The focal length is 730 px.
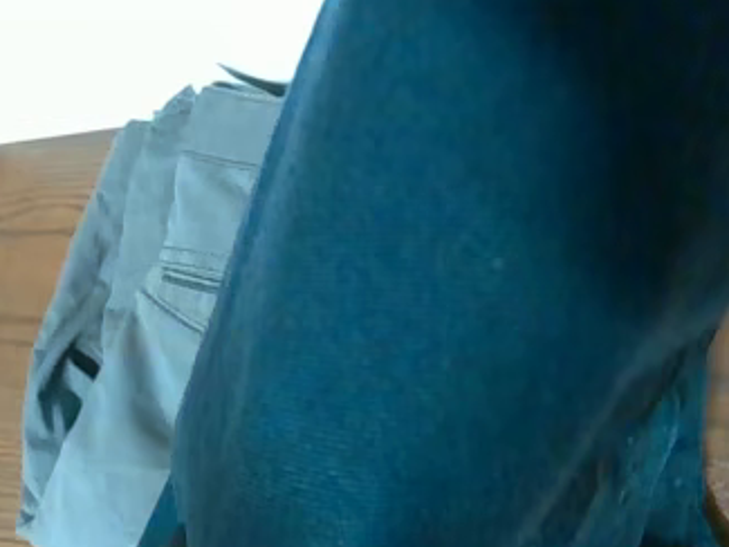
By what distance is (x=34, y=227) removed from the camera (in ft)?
1.593

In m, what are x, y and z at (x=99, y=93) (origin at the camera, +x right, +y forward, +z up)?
(-0.161, 0.428, 0.110)

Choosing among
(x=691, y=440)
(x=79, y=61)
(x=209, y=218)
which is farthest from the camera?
(x=79, y=61)

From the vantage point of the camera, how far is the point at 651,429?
264mm

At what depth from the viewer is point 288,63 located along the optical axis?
0.366m

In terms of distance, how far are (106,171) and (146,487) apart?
0.193 meters

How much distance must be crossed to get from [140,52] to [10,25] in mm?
72

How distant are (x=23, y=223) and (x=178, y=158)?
0.180 metres

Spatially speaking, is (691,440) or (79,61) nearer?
(691,440)

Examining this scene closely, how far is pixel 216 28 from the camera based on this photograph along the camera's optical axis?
13.51 inches

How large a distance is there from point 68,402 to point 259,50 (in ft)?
0.693

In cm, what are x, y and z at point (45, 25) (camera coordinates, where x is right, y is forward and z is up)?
(-16.5, 36.0, 12.9)

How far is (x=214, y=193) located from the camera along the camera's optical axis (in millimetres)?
350

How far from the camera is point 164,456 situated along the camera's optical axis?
1.073ft

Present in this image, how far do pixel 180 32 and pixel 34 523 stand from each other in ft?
0.865

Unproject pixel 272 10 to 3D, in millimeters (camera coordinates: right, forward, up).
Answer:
(-42, 324, 116)

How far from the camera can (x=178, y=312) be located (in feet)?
1.153

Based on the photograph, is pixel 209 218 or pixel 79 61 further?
pixel 79 61

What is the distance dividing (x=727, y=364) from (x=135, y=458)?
0.249 meters

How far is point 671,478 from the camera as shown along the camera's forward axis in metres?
0.277

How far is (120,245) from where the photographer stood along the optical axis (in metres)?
0.396

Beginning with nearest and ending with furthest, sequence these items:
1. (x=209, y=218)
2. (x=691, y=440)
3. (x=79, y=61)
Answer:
(x=691, y=440), (x=209, y=218), (x=79, y=61)
